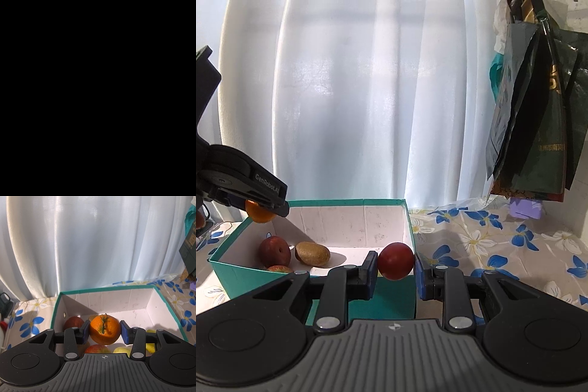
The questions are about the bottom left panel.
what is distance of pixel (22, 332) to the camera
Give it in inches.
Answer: 12 in
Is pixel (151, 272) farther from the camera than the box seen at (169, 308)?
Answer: yep
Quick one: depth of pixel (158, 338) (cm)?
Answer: 8 cm
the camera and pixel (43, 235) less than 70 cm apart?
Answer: yep
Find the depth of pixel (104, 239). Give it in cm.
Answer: 36 cm
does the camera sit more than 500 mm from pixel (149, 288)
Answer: nope
